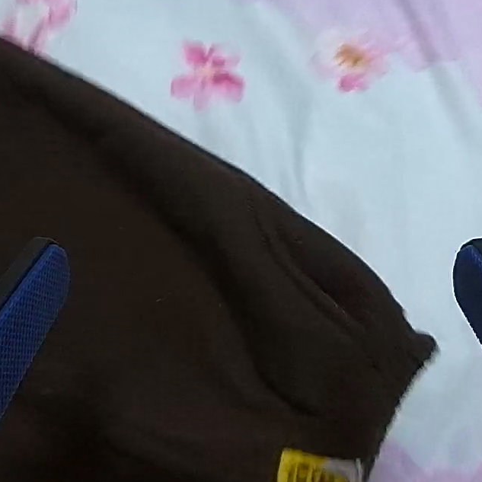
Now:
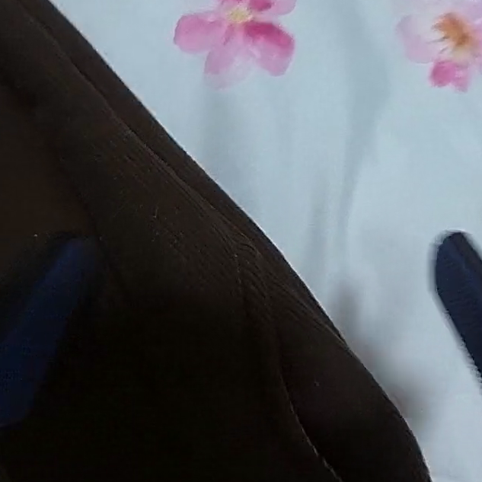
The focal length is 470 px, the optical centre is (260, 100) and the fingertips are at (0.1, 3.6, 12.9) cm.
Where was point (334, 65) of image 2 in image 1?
[272, 91]
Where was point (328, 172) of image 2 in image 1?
[283, 155]
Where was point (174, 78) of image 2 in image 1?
[178, 115]
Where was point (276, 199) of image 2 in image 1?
[258, 174]
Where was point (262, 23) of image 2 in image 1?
[222, 73]
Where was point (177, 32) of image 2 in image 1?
[172, 88]
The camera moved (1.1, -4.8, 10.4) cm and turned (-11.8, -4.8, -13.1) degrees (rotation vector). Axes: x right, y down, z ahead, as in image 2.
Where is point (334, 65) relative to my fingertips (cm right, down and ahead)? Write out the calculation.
Match in image 1: (272, 91)
Lens distortion: small
Without the rotation = (272, 91) rotated by (11.8, 4.8, 13.1) degrees = (325, 1)
Shift in y = 1 - 65 = -64 px
Pixels from centre = 1 - 100 = -99 px
Depth = (focal length × move down - pixels from centre × move ahead) / shift = (470 × (-4.8) - (-99) × 10.4) / (-64) = (-2256 - (-1029.6)) / (-64) = -1226.4 / (-64) = 19.2 cm
Right of the camera = (x - centre x) × depth / focal length = (334 - 260) × 19.2 / 470 = 3.0 cm
Down from the camera = (y - centre y) × depth / focal length = (65 - 100) × 19.2 / 470 = -1.4 cm
From the fingertips = (right, down, depth) - fingertips = (3.0, -1.4, 19.2) - (0.1, 3.6, 12.9) = (2.9, -5.0, 6.3) cm
Would closing now pinch that exact spot? no
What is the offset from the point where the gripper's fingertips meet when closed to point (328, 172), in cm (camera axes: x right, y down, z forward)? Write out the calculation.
Match in image 1: (283, 155)
Lens distortion: small
Without the rotation = (283, 155) rotated by (11.8, 4.8, 13.1) degrees = (320, 67)
Shift in y = 67 - 172 = -105 px
Pixels from centre = 67 - 100 = -33 px
Depth = (focal length × move down - pixels from centre × move ahead) / shift = (470 × (-4.8) - (-33) × 10.4) / (-105) = (-2256 - (-343.2)) / (-105) = -1912.8 / (-105) = 18.2 cm
Right of the camera = (x - centre x) × depth / focal length = (328 - 260) × 18.2 / 470 = 2.6 cm
Down from the camera = (y - centre y) × depth / focal length = (172 - 100) × 18.2 / 470 = 2.8 cm
From the fingertips = (right, down, depth) - fingertips = (2.6, 2.8, 18.2) - (0.1, 3.6, 12.9) = (2.5, -0.8, 5.3) cm
Would closing now pinch that exact spot? no
